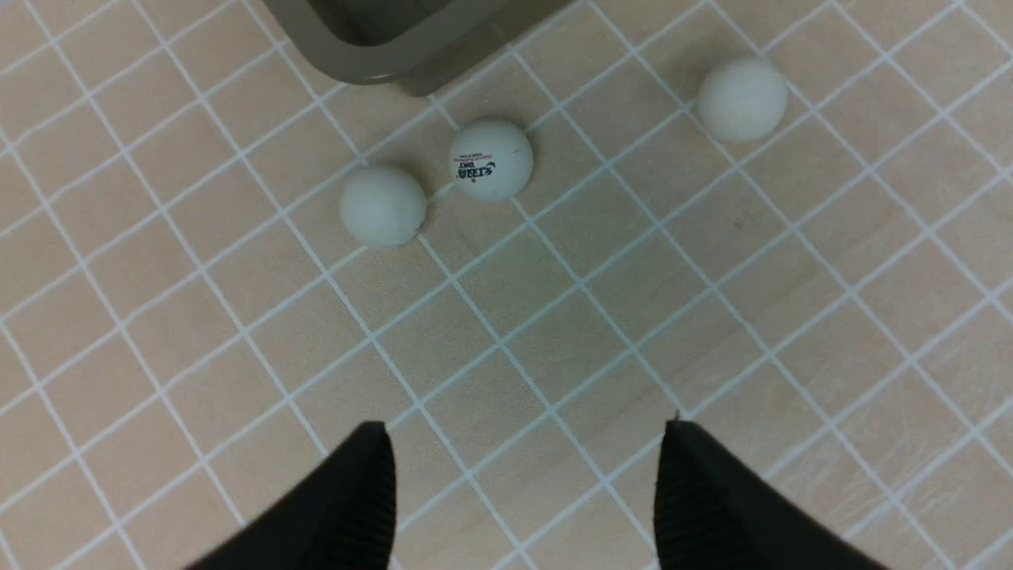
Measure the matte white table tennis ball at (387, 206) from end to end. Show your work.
Actual size ≈ 3.9 cm
Edges: (339, 206), (426, 206)
Size in pixels = 426 - 339 = 87 px
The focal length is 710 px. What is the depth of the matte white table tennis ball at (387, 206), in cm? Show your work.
Distance = focal length × actual size / size in pixels = 710 × 3.9 / 87 = 31.8 cm
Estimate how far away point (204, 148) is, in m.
0.368
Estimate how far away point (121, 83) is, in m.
0.379
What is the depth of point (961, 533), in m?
0.308
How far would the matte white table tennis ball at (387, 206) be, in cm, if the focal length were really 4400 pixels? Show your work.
Distance = focal length × actual size / size in pixels = 4400 × 3.9 / 87 = 197.2 cm
